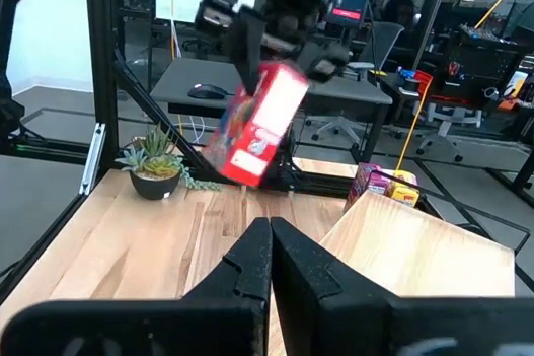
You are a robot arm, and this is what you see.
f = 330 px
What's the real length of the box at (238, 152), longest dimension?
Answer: about 4.9 inches
